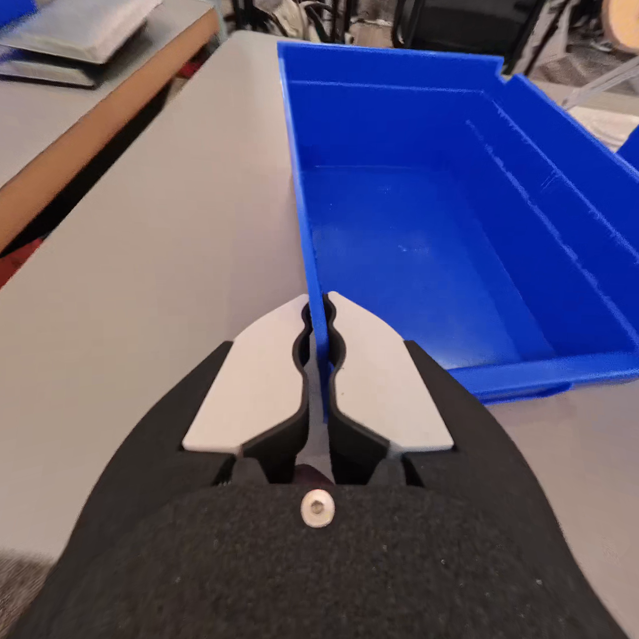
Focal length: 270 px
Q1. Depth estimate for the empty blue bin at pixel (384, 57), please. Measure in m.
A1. roughly 0.243 meters

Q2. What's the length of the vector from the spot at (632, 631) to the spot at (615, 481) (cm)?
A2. roughly 7.1 centimeters

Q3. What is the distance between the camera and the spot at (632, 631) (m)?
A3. roughly 0.139 meters

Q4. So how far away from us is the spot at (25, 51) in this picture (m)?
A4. roughly 0.312 meters

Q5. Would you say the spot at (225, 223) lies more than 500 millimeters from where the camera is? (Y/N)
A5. N

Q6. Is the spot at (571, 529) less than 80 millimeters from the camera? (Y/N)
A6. N

